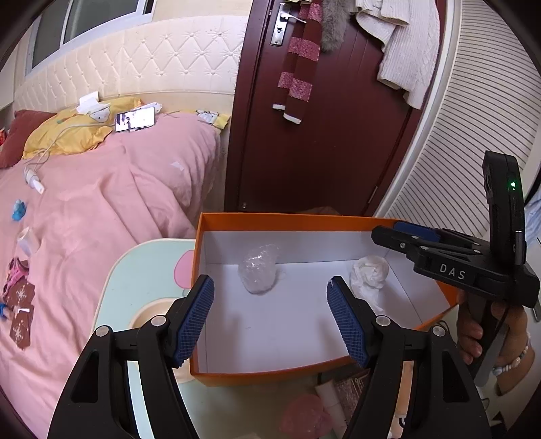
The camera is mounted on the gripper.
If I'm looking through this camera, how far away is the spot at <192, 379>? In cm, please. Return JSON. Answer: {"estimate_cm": 11.9}
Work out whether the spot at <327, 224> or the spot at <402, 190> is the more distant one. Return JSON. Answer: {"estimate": "spot at <402, 190>"}
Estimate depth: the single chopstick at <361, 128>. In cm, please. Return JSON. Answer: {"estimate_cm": null}
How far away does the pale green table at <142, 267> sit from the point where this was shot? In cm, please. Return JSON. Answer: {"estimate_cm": 18.6}
